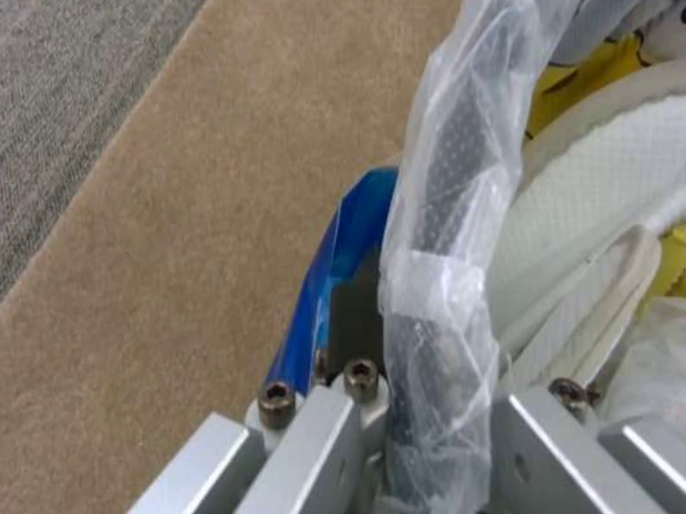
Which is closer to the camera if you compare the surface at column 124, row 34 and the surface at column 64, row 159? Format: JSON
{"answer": "surface at column 64, row 159"}
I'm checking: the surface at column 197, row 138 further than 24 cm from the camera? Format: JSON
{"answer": true}
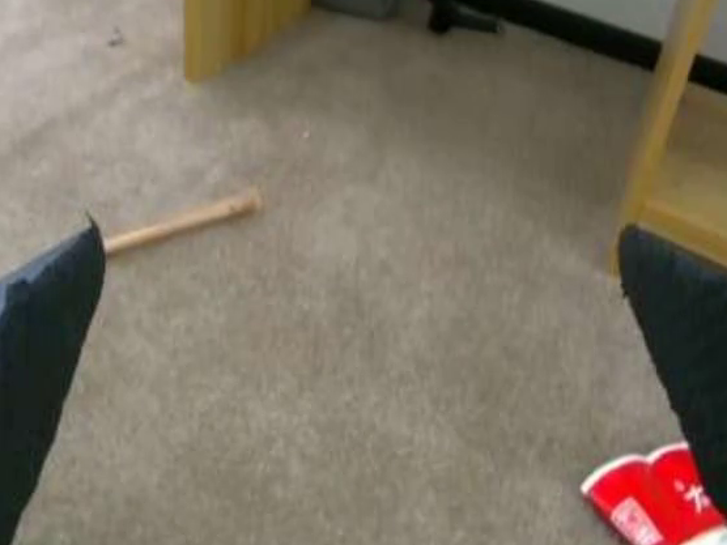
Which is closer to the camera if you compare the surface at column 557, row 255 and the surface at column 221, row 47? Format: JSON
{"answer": "surface at column 557, row 255"}
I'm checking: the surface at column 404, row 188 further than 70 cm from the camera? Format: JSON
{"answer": true}
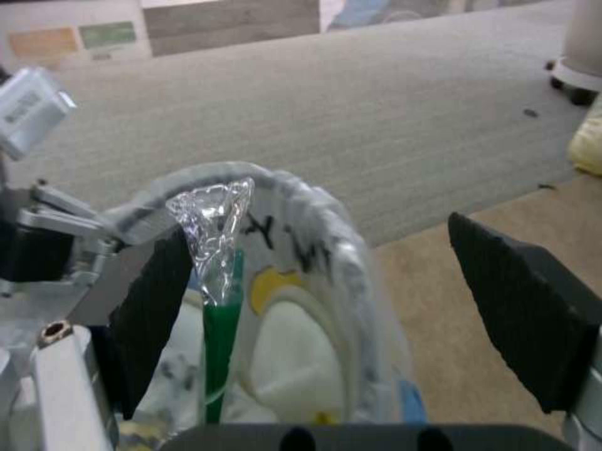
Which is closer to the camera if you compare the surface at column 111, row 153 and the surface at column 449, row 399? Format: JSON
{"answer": "surface at column 449, row 399"}
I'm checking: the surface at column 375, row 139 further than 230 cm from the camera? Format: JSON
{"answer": false}
